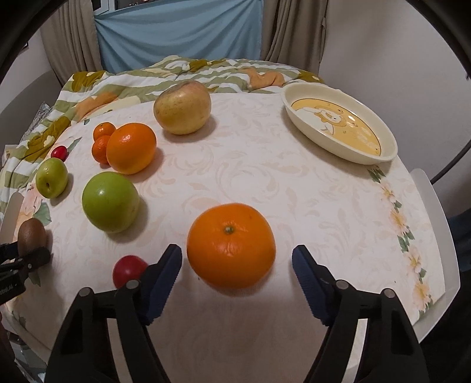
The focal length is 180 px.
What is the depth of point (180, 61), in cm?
83.4
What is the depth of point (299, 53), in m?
0.982
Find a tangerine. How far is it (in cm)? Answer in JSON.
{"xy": [105, 128], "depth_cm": 18.6}
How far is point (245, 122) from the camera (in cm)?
22.9
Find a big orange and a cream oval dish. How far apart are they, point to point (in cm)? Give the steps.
Big orange: at (231, 249), depth ≈ 9.6 cm
Cream oval dish: at (334, 120), depth ≈ 24.3 cm
Difference in the image plane ≈ 22.8 cm
Depth difference = 24.3 - 9.6 = 14.7 cm
Total distance = √(difference in the image plane² + depth difference²) = √(22.8² + 14.7²) = 27.1 cm
